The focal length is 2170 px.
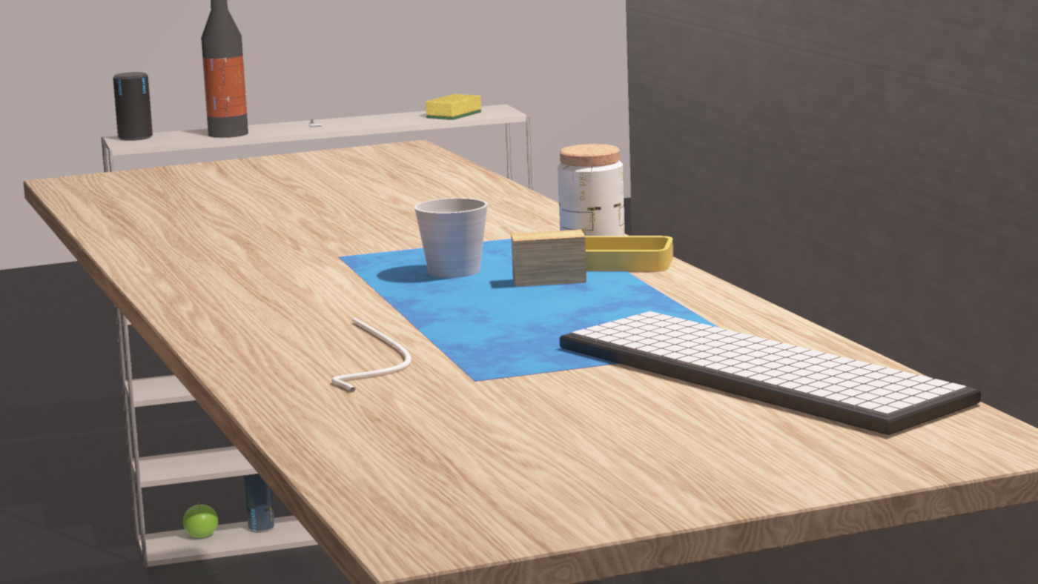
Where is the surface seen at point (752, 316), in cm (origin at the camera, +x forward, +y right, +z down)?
(232.9, 25.1, 2.6)

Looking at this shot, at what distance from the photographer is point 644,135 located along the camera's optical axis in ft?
11.669

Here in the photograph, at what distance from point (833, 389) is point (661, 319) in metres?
0.309

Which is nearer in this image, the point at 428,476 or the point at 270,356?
the point at 428,476

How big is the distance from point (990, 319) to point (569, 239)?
545 millimetres

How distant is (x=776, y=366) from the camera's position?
2074mm

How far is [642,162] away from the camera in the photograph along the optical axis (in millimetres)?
3579

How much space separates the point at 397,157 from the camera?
3334 mm

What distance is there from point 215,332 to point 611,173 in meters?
0.553

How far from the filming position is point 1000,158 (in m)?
2.574

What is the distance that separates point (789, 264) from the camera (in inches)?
123.02

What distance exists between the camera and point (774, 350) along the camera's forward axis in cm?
212.8

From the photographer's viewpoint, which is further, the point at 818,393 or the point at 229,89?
the point at 229,89

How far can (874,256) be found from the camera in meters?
2.888

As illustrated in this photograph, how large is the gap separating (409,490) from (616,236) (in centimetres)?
88.9

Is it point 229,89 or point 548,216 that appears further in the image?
point 229,89

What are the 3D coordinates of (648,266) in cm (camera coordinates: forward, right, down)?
(254.1, 15.1, -3.0)
